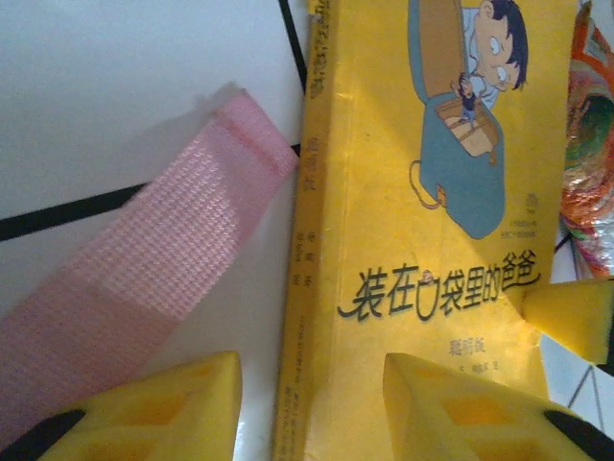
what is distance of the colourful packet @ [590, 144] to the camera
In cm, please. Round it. 20 centimetres from the camera.
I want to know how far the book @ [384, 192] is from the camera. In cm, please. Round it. Somewhere near 11 centimetres.
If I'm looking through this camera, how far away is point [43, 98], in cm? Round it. I'd estimate 7 centimetres.
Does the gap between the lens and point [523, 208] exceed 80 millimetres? yes
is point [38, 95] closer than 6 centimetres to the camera no
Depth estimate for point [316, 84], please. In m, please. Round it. Around 0.11 metres.
